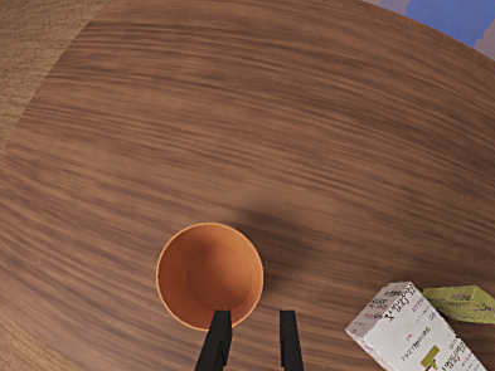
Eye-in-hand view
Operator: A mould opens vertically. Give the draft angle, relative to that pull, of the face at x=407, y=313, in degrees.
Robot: 90
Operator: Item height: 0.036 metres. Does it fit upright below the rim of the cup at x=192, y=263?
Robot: Yes
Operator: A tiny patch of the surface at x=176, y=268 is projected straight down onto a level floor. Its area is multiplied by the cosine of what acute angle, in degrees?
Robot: 81
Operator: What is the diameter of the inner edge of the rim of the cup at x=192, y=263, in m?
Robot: 0.077
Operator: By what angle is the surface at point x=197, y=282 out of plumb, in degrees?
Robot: 90
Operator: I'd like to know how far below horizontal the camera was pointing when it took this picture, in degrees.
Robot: 70
